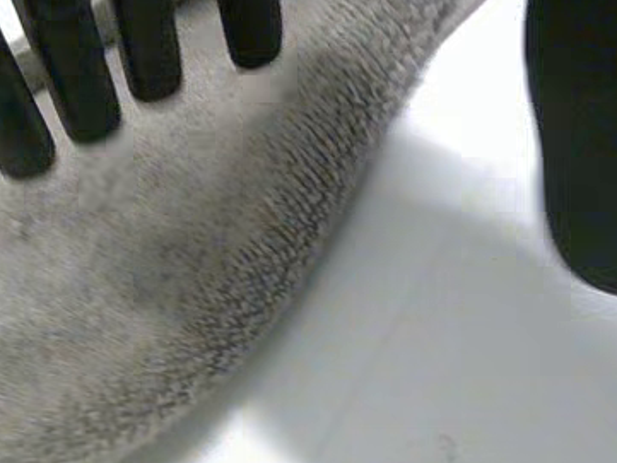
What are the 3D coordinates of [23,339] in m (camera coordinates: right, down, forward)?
(-0.085, 0.032, 0.192)

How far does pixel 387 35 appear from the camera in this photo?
0.205 metres

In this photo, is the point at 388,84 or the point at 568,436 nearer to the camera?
the point at 568,436

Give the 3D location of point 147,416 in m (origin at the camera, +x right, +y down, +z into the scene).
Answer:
(-0.042, 0.049, 0.172)

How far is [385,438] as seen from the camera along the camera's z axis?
152 millimetres

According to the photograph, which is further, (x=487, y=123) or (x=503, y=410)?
(x=487, y=123)

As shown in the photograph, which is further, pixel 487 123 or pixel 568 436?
pixel 487 123

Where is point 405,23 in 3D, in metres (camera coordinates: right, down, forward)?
(0.029, -0.063, 0.206)

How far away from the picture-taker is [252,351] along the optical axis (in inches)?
7.21

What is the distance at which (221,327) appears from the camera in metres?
0.181

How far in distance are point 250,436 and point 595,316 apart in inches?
3.43

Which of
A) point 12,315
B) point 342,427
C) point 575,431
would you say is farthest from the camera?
point 12,315

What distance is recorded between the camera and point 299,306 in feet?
0.606

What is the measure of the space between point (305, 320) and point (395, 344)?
29 millimetres

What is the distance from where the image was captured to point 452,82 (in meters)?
0.195

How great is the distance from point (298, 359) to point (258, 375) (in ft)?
0.042

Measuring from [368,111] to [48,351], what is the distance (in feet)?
0.380

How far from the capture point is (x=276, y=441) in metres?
0.168

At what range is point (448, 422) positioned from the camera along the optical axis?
0.146 metres

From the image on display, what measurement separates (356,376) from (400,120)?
0.250 feet

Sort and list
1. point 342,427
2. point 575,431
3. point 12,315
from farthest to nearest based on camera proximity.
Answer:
point 12,315, point 342,427, point 575,431

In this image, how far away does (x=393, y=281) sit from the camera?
6.78 inches

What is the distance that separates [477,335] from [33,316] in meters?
0.129
